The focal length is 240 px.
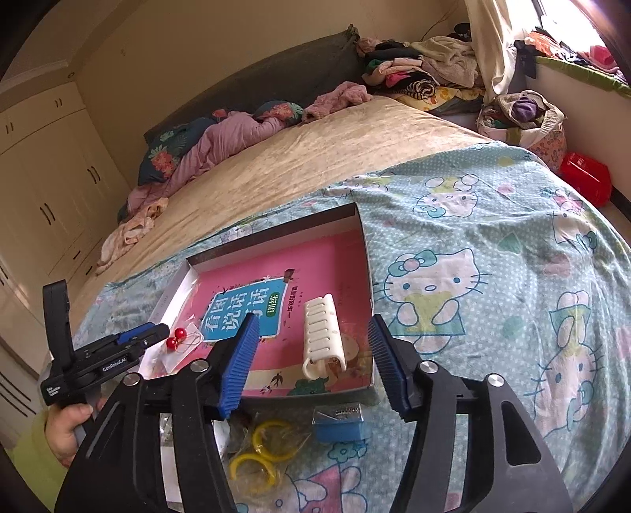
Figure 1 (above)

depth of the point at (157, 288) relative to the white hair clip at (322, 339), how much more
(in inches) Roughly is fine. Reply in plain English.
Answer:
That's about 10 in.
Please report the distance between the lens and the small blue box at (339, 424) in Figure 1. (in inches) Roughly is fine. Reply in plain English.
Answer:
5 in or so.
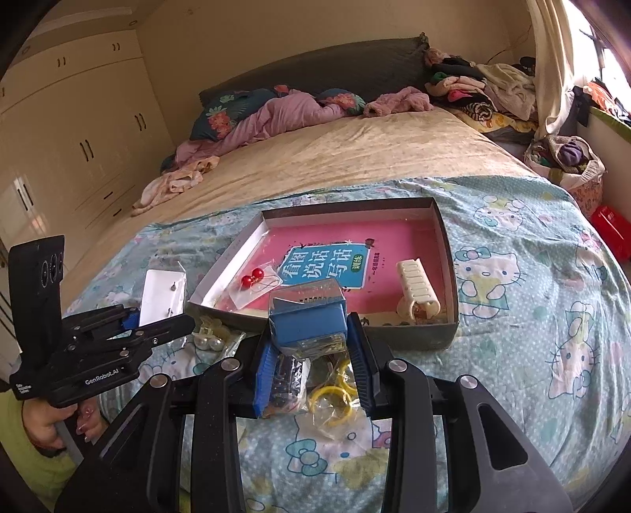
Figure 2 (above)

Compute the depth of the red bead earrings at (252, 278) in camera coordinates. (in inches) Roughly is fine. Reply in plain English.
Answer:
Looks like 12 in.
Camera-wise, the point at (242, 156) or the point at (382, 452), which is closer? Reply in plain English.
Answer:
The nearer one is the point at (382, 452).
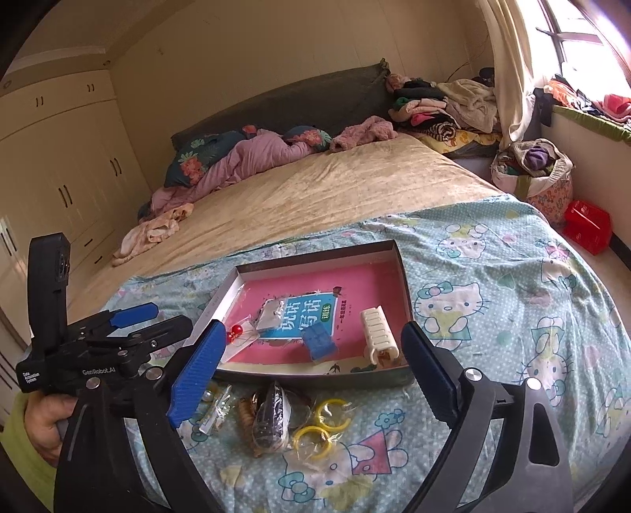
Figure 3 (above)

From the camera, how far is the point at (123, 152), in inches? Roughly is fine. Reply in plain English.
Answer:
About 78 in from the camera.
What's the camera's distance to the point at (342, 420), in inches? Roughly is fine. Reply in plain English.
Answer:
Depth: 8 in.
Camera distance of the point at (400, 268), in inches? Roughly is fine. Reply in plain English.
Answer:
Roughly 13 in from the viewpoint.
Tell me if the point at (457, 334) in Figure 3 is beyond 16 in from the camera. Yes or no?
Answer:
No
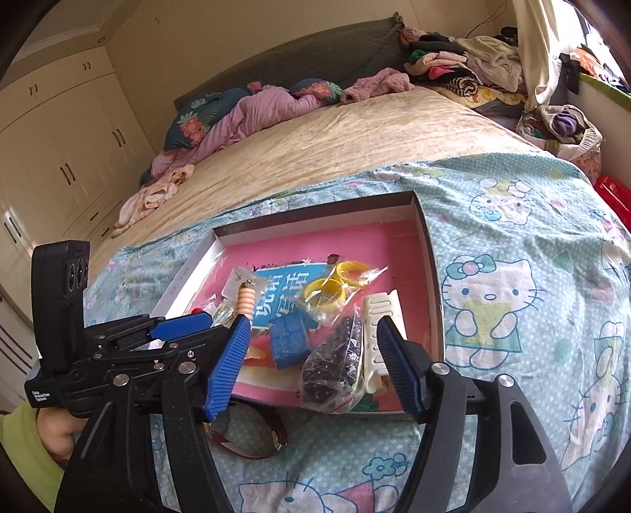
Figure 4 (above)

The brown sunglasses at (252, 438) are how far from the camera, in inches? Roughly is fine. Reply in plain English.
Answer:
I'd say 6 in.
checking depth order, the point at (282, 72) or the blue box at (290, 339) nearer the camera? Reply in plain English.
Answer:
The blue box at (290, 339) is closer.
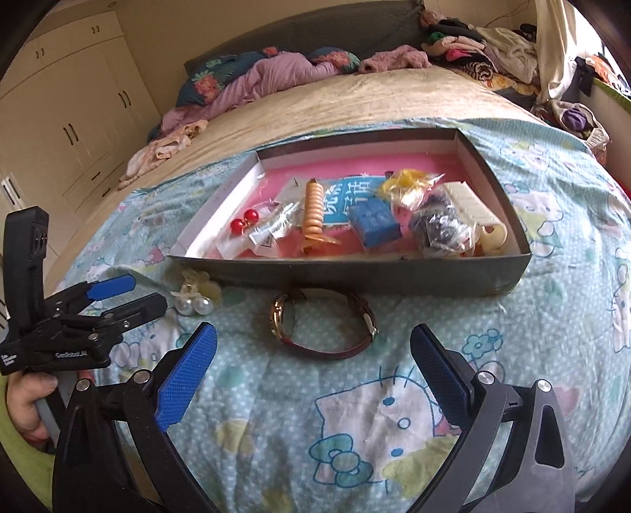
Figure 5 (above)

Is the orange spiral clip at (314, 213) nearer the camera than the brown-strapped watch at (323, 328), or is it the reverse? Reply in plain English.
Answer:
The brown-strapped watch is nearer.
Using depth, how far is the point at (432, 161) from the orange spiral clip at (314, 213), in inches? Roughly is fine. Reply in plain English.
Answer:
roughly 7 in
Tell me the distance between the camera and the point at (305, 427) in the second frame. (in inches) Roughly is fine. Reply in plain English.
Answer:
Its depth is about 7 in.
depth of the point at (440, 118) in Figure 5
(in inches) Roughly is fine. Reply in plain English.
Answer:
14 in, roughly.
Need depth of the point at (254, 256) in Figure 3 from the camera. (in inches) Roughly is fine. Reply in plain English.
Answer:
It's about 21 in away.
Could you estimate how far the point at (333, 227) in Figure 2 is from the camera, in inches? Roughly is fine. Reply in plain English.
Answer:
Approximately 16 in.
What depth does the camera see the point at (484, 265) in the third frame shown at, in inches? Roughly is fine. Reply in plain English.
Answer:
12 in from the camera.
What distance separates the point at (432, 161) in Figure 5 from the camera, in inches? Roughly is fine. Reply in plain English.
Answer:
The depth is 10 in.
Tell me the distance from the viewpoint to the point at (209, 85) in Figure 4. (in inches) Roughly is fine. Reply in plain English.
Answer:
65 in from the camera.
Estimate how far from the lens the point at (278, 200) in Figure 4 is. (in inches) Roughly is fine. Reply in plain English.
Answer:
17 in, roughly.
